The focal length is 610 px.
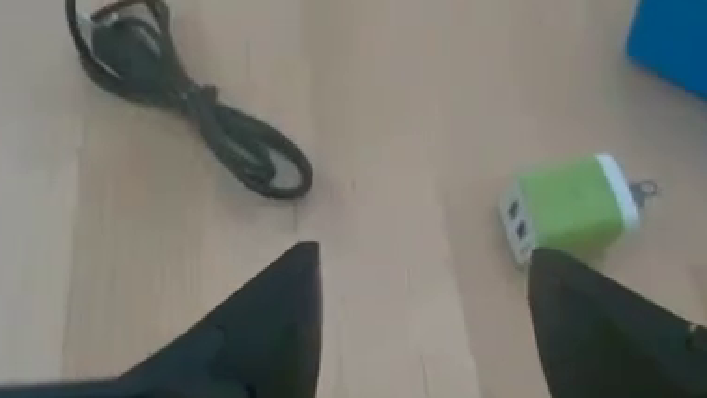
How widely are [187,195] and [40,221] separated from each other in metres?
0.054

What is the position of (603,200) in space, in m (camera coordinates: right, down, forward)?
(0.089, 0.001, 0.211)

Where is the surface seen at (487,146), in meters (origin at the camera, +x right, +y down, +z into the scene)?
(0.058, -0.022, 0.257)

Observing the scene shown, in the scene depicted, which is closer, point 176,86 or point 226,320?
point 226,320

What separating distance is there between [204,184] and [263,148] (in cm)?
2.8

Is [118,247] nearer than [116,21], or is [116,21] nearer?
[118,247]

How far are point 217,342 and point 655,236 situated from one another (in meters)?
0.219

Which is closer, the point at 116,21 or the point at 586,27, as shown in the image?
the point at 116,21

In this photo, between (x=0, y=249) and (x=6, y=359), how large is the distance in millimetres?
41

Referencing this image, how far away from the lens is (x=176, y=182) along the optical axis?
0.244m

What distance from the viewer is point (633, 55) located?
0.273 meters

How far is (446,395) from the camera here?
211mm

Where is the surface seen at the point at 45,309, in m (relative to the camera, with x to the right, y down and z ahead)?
(-0.108, 0.039, 0.221)

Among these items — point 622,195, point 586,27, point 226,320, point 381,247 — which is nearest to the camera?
point 226,320

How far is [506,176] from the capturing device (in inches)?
9.87

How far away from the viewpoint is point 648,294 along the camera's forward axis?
23.0 cm

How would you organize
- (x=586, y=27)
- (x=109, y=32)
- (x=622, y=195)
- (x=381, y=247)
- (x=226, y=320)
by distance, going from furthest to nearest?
(x=586, y=27), (x=109, y=32), (x=381, y=247), (x=622, y=195), (x=226, y=320)

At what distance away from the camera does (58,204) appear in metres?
0.239

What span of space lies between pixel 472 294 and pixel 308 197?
74 millimetres

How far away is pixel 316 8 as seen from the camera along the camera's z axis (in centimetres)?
28.6

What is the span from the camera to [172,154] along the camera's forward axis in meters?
0.250

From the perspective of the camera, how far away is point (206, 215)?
0.783ft

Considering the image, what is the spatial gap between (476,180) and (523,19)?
0.094 m
